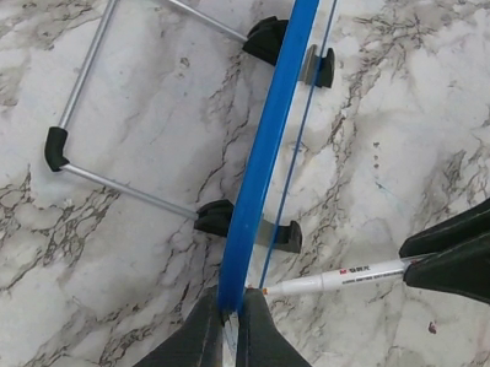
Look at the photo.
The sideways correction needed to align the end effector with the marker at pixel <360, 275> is 5.8 cm right.
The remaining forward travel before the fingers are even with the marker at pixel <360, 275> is 5.9 cm.
